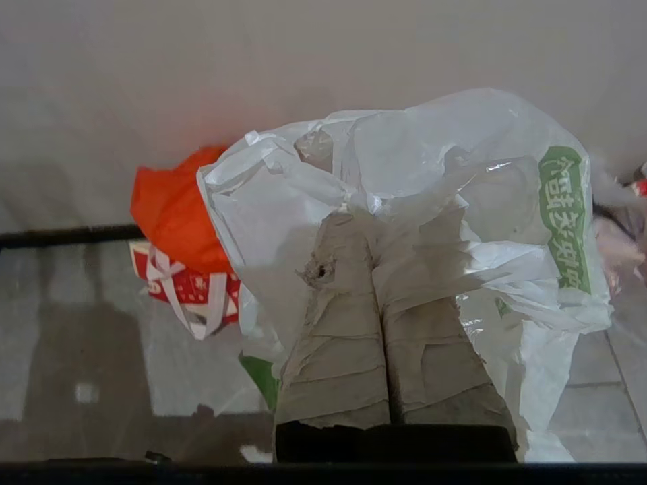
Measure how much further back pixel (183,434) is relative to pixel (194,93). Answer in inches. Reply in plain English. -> The camera's distance to pixel (183,434) is greater than its distance to pixel (194,93) by 4.5 inches.
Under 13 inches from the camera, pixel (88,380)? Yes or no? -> No.
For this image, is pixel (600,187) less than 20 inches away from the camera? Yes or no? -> No.
